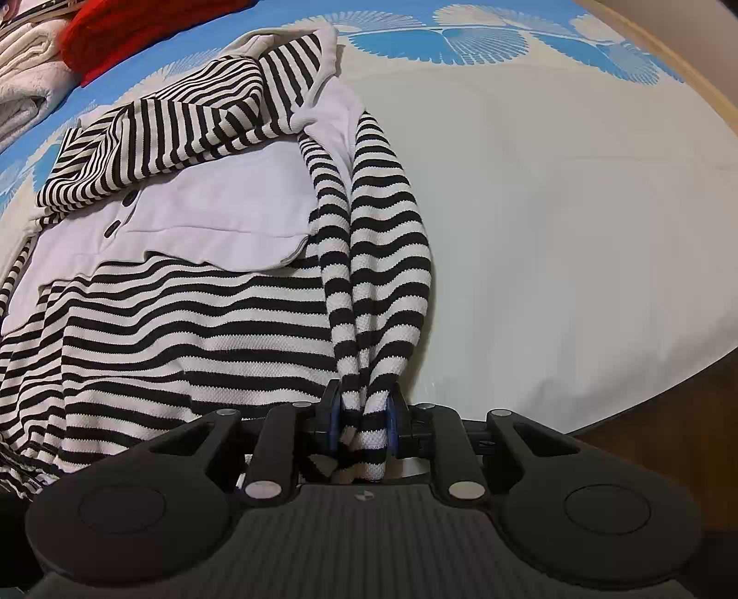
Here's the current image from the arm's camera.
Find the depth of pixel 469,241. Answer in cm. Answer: About 21.0 centimetres from the camera.
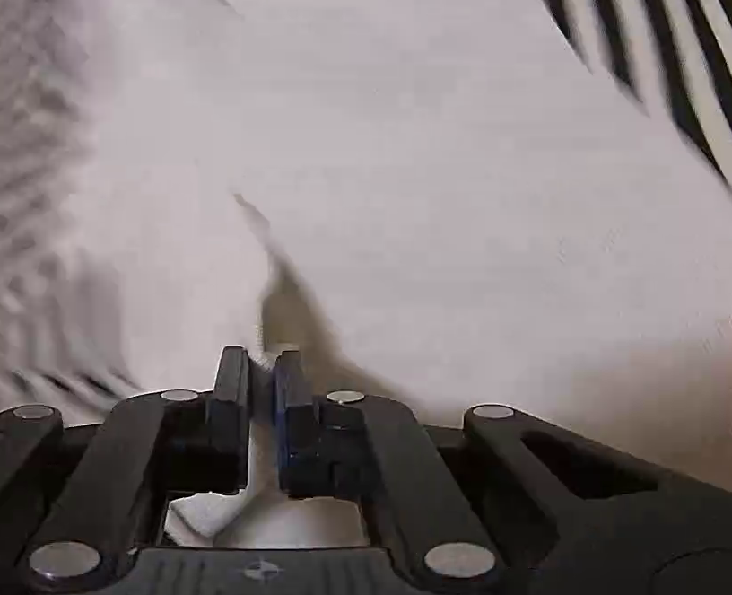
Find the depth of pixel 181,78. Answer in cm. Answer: About 23.5 centimetres from the camera.
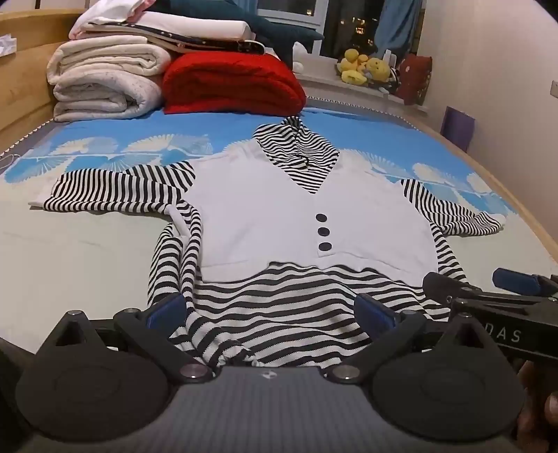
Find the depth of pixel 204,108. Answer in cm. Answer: About 92.8 centimetres from the camera.
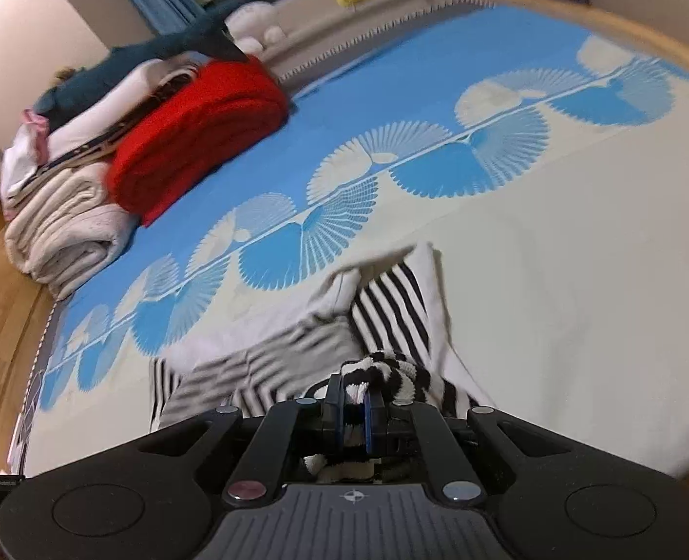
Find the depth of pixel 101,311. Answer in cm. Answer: About 87.4 centimetres from the camera.
